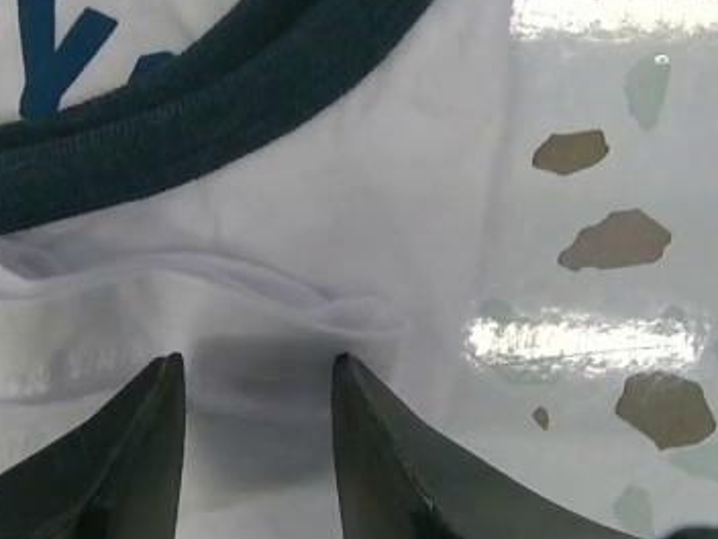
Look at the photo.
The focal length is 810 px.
depth to pixel x=608, y=190 (cm) = 16.1
pixel x=64, y=19–pixel x=517, y=141 distance (cm) = 9.1
depth reading for pixel x=612, y=401 (cm) = 17.3
depth of pixel x=617, y=352 (cm) = 17.0
